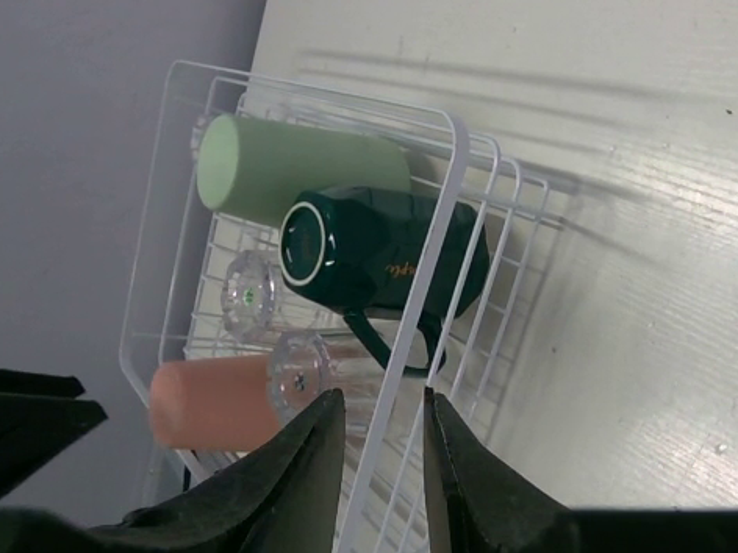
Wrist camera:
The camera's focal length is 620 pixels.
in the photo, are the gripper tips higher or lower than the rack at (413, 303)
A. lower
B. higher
A. lower
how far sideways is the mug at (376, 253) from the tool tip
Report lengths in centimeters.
Left: 1.1 centimeters
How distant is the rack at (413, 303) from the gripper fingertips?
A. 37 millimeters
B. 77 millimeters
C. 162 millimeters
C. 162 millimeters
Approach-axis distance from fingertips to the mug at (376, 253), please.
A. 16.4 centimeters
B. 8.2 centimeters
A. 16.4 centimeters
